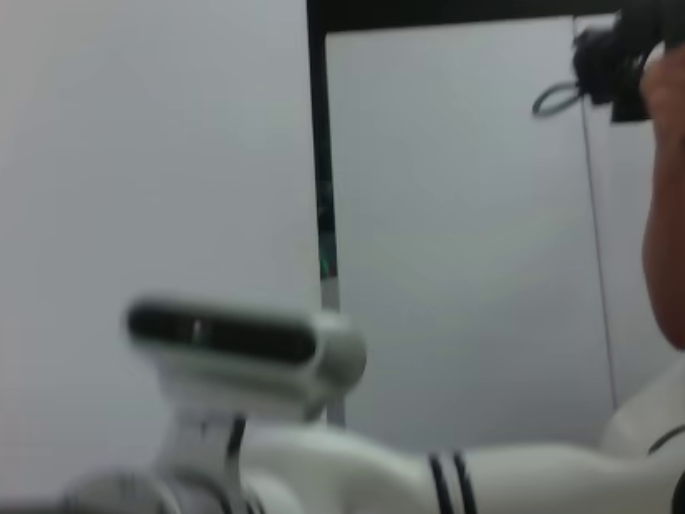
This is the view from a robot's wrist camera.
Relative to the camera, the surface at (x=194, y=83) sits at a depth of 36 inches.
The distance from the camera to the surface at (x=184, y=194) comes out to 35 inches.
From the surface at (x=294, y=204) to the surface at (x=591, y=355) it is 30 inches.
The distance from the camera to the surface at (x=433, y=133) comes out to 63 inches.
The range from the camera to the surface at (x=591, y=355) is 59 inches.
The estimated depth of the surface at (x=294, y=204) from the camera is 35 inches.
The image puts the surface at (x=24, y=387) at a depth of 32 inches.
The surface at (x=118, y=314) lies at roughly 33 inches from the camera.
